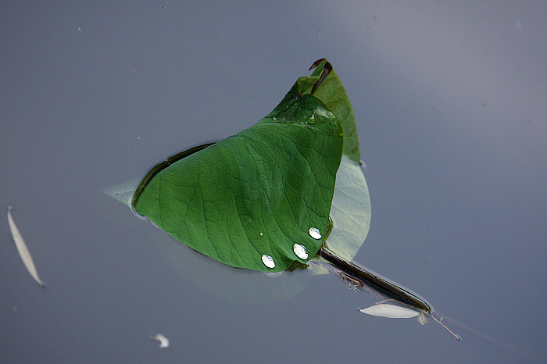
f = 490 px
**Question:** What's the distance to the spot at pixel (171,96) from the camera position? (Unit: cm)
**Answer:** Maybe 34.1cm.

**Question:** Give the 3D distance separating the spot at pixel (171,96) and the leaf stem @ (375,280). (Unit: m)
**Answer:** About 0.186m, straight-line.

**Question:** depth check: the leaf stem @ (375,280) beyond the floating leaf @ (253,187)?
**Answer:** Yes

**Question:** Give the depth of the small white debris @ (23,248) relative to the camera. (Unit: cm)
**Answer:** Roughly 27.2cm from the viewpoint.

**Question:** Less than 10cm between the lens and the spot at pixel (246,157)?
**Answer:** No

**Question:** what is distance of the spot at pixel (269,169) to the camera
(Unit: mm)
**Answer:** 264mm.

